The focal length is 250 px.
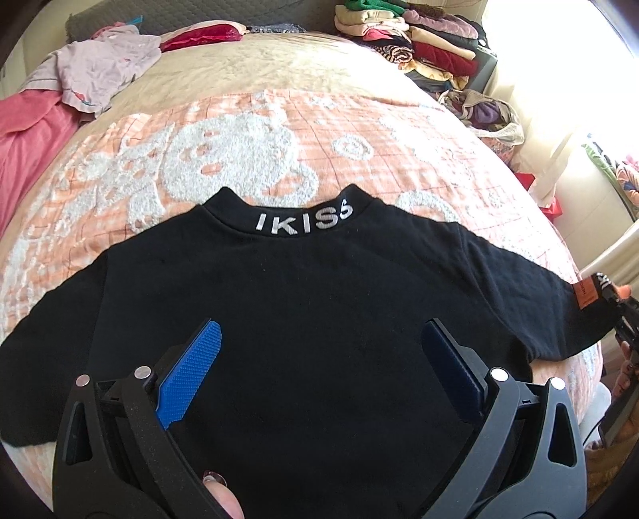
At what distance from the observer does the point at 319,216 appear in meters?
0.221

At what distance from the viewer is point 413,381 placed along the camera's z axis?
0.533 feet

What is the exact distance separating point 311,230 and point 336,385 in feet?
0.430

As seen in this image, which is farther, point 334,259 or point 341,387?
point 334,259

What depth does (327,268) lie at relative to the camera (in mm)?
202

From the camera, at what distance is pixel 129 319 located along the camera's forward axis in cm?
14.5

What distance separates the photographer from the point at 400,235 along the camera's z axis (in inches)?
9.10

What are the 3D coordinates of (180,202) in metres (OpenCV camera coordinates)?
(-0.148, -0.055, 0.230)

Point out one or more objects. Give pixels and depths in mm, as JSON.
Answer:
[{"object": "small black sweater", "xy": [304, 311], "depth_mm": 180}]

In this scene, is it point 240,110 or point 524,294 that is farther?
point 240,110

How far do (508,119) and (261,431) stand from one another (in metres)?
1.659

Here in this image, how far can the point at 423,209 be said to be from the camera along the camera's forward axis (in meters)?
0.278

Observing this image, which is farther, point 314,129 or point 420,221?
point 314,129

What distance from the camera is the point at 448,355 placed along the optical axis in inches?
3.20

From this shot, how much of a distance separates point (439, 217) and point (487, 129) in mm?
1260

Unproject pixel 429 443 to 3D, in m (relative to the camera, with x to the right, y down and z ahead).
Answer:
(0.084, 0.143, 0.131)

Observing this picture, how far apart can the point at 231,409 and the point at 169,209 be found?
203 millimetres

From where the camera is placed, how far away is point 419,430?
0.138m
